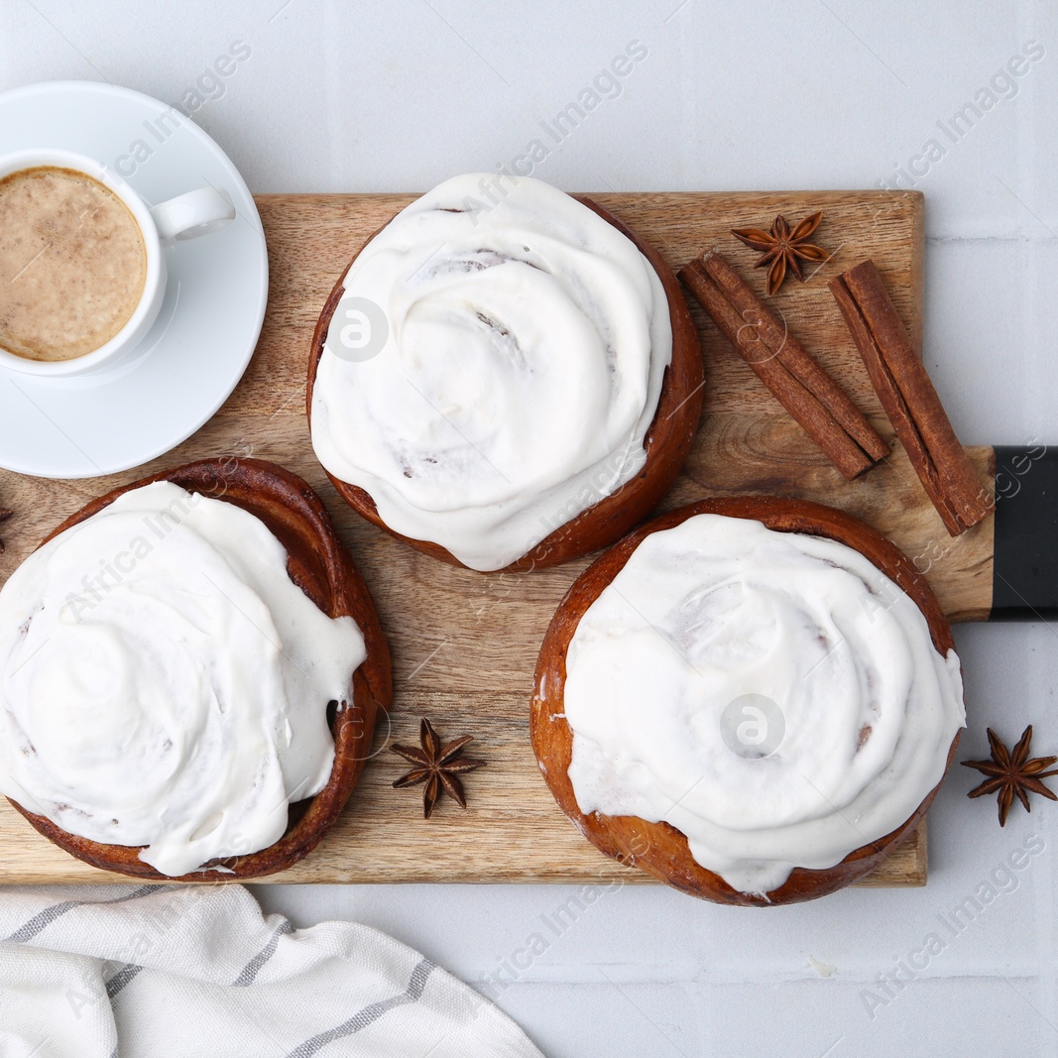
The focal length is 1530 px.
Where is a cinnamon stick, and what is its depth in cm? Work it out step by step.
Location: (909, 400)
Edge pixels: (849, 270), (970, 527)
Size in the image = sqrt((970 - 849)^2 + (527 - 270)^2) = 284 px
Actual size: about 8.4 cm
Depth = focal length * actual size / size in the image = 1530 * 8.4 / 284 = 45.3 cm
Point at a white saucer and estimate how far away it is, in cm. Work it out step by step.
Location: (139, 380)
Edge pixels: (34, 471), (119, 90)
Size in the image = sqrt((119 - 34)^2 + (471 - 90)^2) = 390 px
Actual size: about 11.5 cm
Depth = focal length * actual size / size in the image = 1530 * 11.5 / 390 = 45.1 cm
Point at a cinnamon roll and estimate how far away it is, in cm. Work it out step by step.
Location: (748, 698)
Edge pixels: (535, 727), (960, 673)
Size in the image = sqrt((960 - 535)^2 + (727 - 673)^2) = 428 px
Actual size: about 11.4 cm
Depth = focal length * actual size / size in the image = 1530 * 11.4 / 428 = 40.8 cm
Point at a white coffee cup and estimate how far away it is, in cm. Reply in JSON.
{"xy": [153, 230], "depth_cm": 42.5}
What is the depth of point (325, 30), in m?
0.491
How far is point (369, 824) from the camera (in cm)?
46.4
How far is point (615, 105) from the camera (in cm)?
48.6
